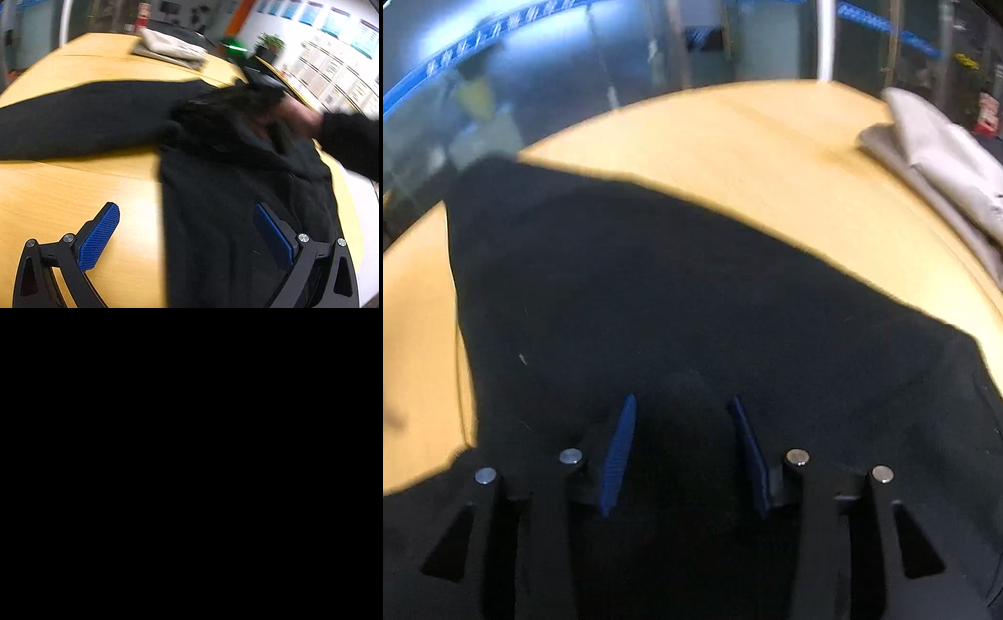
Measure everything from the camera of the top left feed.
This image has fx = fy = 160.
Which sits further from the lens, the black fleece jacket at (233, 194) or the yellow table at (51, 194)?
black fleece jacket
Range to the folded beige garment at (171, 49)? (in inches) No need to be exact.
18
Estimate, in the real 3D scene, the distance from the folded beige garment at (171, 49) to the yellow table at (51, 194). (in inches) No need to be exact.
20
depth from camera for the point at (60, 174)
(in inches) No need to be exact.
6
How far away does the point at (288, 61) sit from the point where this was shot? (in inches) No need to be exact.
83
Give me the depth of the point at (219, 81). (in inches) No need to be exact.
20
